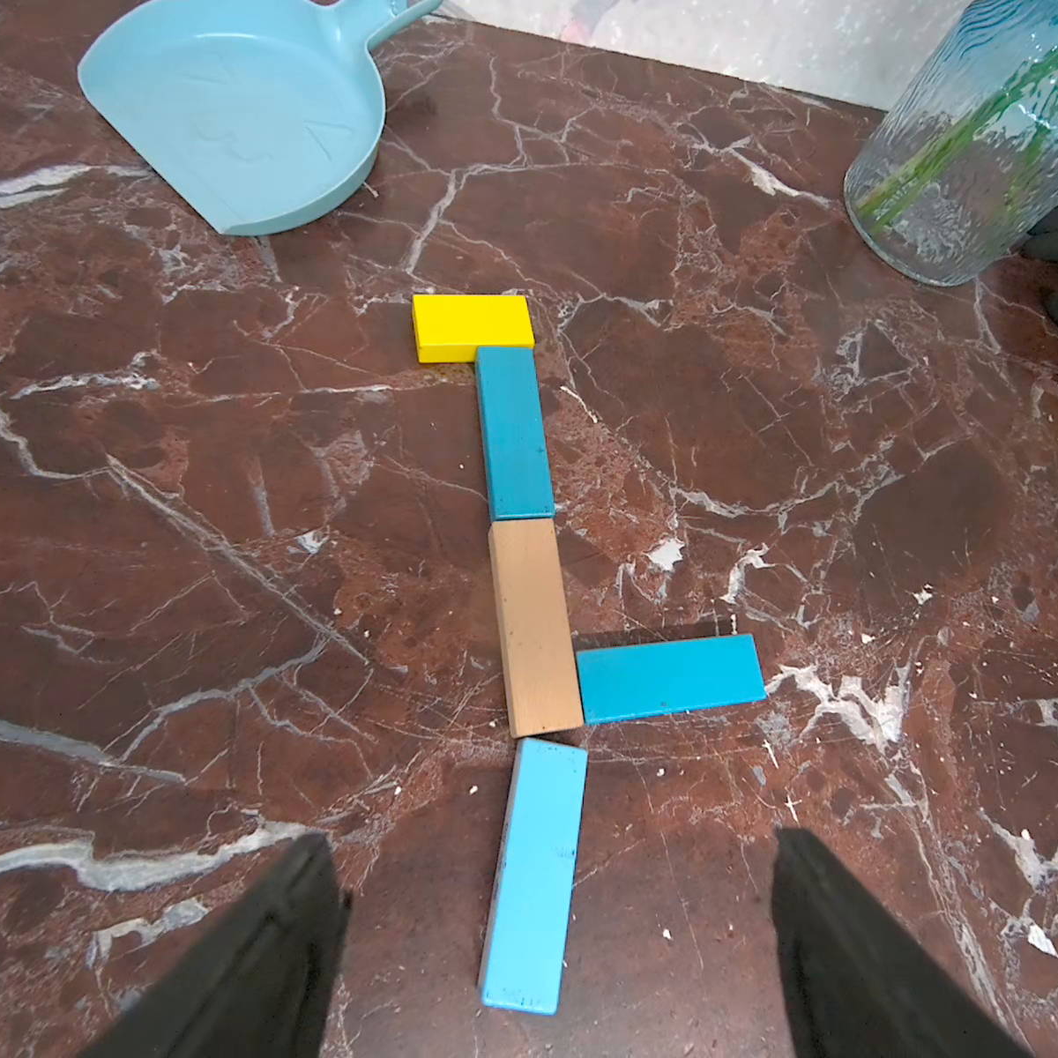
Which one is less deep in the scene, the tan block at pixel <541, 685> or the teal block at pixel <512, 420>?
A: the teal block
B: the tan block
B
Before I do anything, I need to know how wide the tan block at pixel <541, 685> is. Report lengths in cm.
3.1 cm.
width check, the light-blue block at pixel <547, 784> vs 1.5 cm: is it wider
A: No
B: Yes
B
Find the depth of the light-blue block at pixel <547, 784>.
A: 10.2 cm
B: 24.3 cm
C: 15.7 cm
D: 6.6 cm
B
